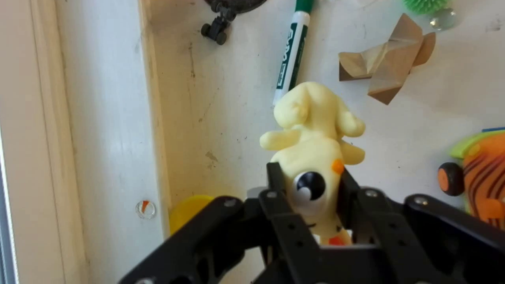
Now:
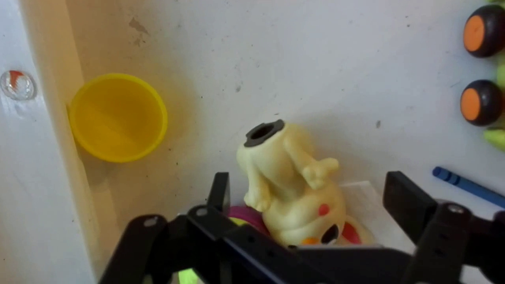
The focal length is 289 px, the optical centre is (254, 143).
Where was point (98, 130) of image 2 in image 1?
hidden
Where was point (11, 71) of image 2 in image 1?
[143, 201]
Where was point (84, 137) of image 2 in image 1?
hidden
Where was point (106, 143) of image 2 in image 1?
hidden
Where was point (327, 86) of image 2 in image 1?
hidden
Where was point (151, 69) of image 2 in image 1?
[217, 184]
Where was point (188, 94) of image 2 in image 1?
hidden
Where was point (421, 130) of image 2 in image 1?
hidden
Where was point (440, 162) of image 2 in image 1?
hidden
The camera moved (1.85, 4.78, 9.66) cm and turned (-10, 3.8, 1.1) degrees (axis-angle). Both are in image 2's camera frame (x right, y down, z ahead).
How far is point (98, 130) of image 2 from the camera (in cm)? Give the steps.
In image 1: hidden, so can't triangulate
Depth ≈ 20.7 cm
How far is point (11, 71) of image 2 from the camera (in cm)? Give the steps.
In image 1: (143, 201)
Lens distortion: small
Corrected for the turn = (143, 201) rotated by (10, -3.8, -1.1) degrees = (124, 153)
Disparity in x = 124 - 11 = 113 px
Pixels from centre = 124 - 254 = -130 px
Depth = (focal length × move right - pixels from centre × move ahead) / disparity = (289 × 1.85 - (-130) × 9.66) / 113 = (534.65 - (-1255.8)) / 113 = 1790.45 / 113 = 15.8 cm
